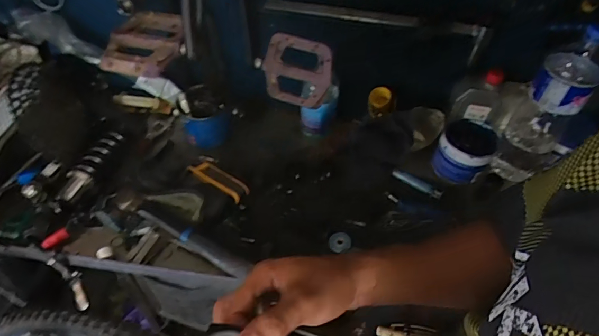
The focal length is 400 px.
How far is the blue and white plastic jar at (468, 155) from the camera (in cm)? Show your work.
Opposite edges: (475, 121), (452, 183)
Physical size ≈ 12.6 cm
Size in the image = sqrt((475 - 452)^2 + (183 - 121)^2) = 66 px
Distance = focal length * physical size / size in the image = 400 * 12.6 / 66 = 76.4 cm
